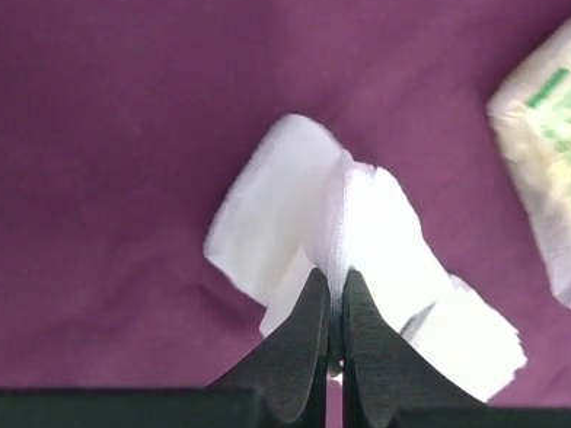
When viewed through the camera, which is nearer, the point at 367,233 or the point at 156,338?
the point at 367,233

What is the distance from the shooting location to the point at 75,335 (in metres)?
0.168

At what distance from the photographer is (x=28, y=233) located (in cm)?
15.0

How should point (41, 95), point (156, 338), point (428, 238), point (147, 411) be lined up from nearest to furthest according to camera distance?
point (147, 411)
point (41, 95)
point (156, 338)
point (428, 238)

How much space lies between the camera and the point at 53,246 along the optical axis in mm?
154

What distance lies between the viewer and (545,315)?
0.278 meters

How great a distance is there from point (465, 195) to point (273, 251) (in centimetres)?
8.6

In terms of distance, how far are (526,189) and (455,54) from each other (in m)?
0.064

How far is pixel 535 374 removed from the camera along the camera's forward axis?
0.299 meters

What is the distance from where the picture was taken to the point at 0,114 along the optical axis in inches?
5.34

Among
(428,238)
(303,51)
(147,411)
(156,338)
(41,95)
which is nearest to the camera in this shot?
(147,411)

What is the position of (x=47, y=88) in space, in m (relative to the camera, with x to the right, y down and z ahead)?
(-0.055, -0.029, 0.137)

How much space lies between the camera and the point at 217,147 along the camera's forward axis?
0.162 metres

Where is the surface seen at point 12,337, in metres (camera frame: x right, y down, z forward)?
(-0.073, 0.033, 0.160)

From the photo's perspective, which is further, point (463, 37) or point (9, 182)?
point (463, 37)

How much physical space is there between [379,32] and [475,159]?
0.068 m

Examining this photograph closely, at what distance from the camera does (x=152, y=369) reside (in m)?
0.185

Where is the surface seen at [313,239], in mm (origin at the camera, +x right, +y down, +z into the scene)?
(8, 7, 148)

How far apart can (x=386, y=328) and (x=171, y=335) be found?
0.325ft

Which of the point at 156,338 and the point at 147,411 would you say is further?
the point at 156,338

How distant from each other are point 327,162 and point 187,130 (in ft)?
0.136

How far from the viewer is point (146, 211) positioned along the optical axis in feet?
0.528

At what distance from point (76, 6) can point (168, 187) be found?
0.051 m
